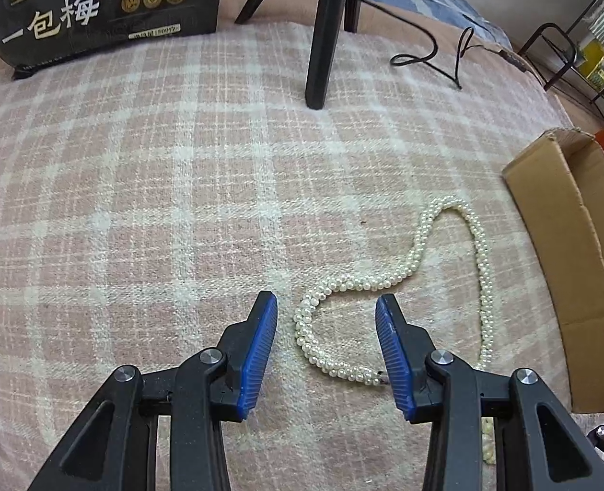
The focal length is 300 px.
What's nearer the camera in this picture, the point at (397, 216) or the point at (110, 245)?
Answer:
point at (110, 245)
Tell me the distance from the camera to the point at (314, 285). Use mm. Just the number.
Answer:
150
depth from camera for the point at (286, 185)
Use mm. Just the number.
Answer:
167
